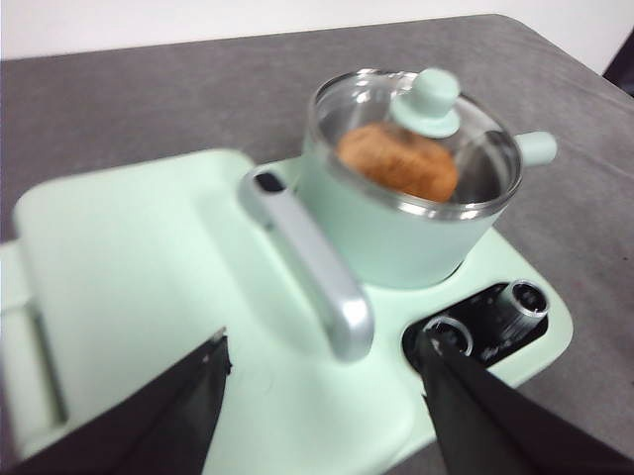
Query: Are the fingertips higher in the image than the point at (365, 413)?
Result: yes
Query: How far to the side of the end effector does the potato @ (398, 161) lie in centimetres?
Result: 5.1 cm to the right
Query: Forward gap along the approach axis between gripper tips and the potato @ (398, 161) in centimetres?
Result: 21.0 cm
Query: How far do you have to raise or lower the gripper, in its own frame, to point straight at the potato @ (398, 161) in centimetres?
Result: 1.1 cm up
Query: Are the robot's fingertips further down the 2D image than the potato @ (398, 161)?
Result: yes
